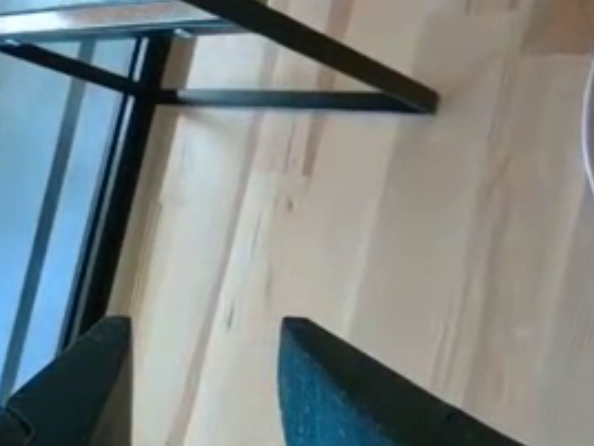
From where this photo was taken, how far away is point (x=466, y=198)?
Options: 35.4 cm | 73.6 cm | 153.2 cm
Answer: 35.4 cm
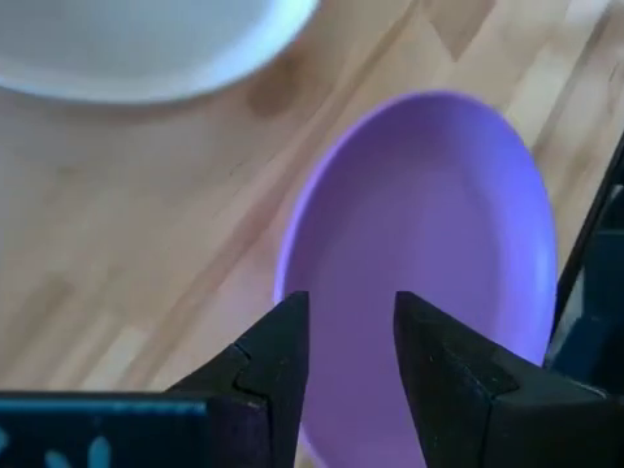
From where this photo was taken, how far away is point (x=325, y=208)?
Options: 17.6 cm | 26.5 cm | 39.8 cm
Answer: 17.6 cm
